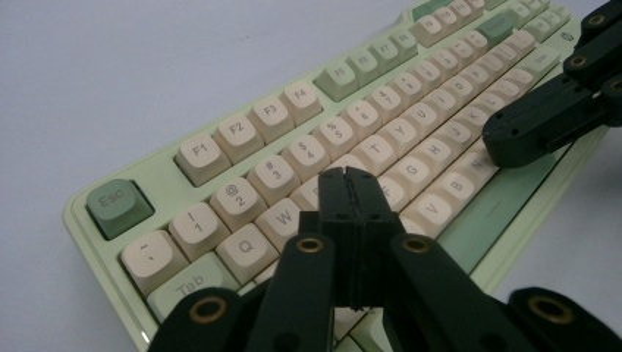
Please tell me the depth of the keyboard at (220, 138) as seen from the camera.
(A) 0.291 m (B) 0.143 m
(B) 0.143 m
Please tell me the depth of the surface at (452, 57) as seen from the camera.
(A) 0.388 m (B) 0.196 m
(B) 0.196 m
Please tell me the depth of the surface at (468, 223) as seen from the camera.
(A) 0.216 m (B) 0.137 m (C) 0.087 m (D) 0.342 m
(B) 0.137 m
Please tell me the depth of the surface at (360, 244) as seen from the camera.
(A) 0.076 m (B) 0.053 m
(A) 0.076 m
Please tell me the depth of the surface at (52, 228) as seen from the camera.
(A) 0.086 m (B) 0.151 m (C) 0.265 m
(B) 0.151 m
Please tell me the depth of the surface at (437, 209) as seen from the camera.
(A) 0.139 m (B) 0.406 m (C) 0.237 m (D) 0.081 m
(A) 0.139 m
